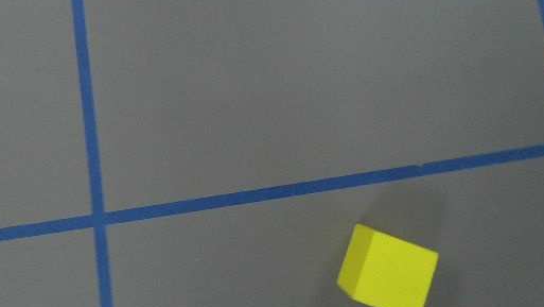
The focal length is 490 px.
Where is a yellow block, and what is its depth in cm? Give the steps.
Position in the image: (386, 272)
Edges: (345, 257), (429, 287)
Size in pixels = √((429 - 345)² + (287 - 257)²) = 89 px
Real size ≈ 6.3 cm
Depth = focal length · real size / size in pixels = 490 · 6.3 / 89 = 34.7 cm
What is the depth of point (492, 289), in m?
0.399
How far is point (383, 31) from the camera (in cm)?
42.4
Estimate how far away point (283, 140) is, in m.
0.413
